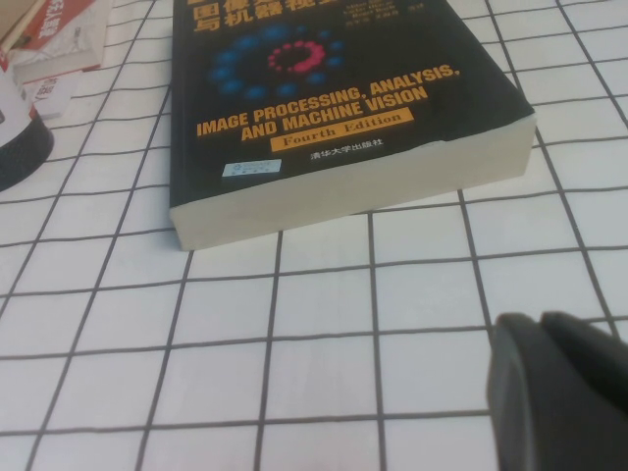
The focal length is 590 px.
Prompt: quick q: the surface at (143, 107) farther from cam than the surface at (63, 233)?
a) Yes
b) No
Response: a)

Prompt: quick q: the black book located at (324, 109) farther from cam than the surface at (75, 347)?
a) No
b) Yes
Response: b)

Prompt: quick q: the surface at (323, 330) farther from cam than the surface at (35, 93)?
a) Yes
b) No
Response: b)

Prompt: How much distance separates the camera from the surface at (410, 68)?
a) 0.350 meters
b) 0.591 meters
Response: a)

